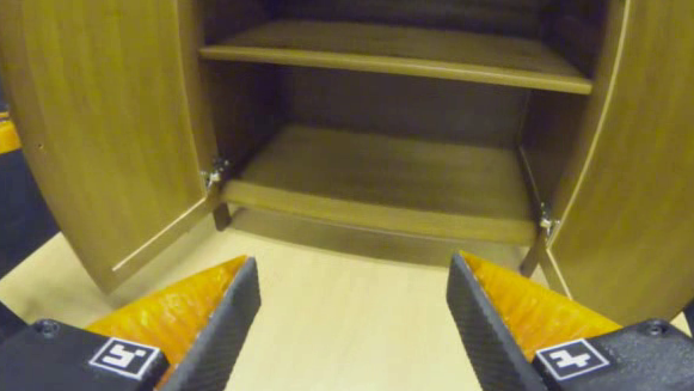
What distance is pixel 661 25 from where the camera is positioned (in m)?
0.232

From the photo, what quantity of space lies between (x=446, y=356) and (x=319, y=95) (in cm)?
67.9

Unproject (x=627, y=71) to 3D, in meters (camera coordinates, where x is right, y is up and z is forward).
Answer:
(0.309, 0.133, 0.310)

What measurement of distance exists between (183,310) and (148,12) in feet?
1.423

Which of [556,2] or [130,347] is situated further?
[556,2]

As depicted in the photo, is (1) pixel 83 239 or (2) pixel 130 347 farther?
(1) pixel 83 239

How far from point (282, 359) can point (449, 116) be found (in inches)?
26.00

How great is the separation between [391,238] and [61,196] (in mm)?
565

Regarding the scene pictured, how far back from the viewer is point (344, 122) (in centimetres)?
89.0

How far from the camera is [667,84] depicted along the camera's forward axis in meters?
0.245

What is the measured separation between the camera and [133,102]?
412mm

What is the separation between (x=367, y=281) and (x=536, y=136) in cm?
43.7

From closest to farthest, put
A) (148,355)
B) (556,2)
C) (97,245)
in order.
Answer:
(148,355) < (97,245) < (556,2)

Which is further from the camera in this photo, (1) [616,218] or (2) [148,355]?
(1) [616,218]

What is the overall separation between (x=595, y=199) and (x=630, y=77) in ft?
0.573

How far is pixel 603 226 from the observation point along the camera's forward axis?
380 millimetres

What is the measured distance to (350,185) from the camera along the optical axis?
0.704m

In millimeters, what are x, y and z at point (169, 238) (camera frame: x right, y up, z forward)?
(-282, -91, 563)

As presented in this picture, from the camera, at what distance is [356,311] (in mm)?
584

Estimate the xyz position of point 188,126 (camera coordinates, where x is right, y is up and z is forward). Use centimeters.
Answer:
(-24.3, 11.0, 53.5)

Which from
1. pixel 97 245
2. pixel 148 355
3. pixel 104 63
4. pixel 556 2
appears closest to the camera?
pixel 148 355

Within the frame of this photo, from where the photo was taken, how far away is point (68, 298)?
1.748ft

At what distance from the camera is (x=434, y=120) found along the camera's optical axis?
84.1 centimetres
